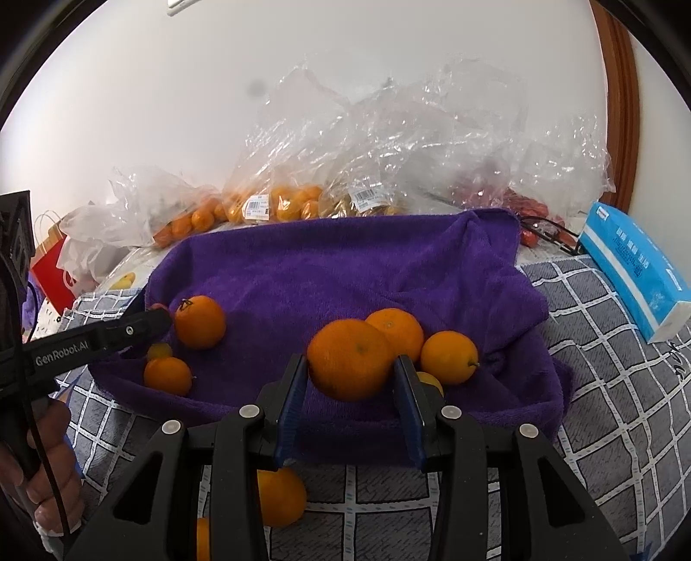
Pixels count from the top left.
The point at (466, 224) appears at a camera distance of 0.229 meters.
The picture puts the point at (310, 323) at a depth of 0.197 meters.
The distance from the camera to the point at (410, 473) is 0.111 meters.
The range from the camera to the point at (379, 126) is 0.282 meters.
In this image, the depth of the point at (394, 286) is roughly 0.211 meters.
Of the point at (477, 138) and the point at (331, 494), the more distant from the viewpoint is the point at (477, 138).
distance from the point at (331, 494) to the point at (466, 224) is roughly 0.240 meters
